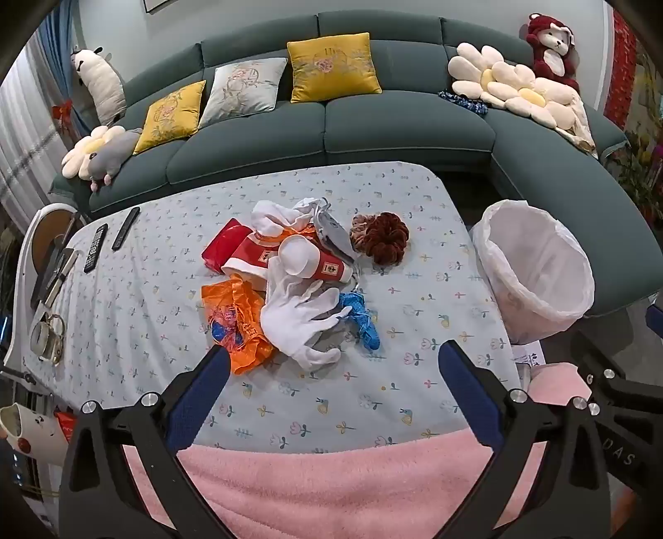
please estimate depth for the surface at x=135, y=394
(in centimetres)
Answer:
27.1 centimeters
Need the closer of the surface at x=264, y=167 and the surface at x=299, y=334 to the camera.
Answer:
The surface at x=299, y=334
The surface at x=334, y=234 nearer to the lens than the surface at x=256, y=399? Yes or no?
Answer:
No
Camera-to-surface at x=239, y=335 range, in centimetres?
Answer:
31.9 centimeters
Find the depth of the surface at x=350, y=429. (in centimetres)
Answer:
24.4 centimeters
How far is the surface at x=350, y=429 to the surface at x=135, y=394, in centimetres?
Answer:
32.9 centimeters
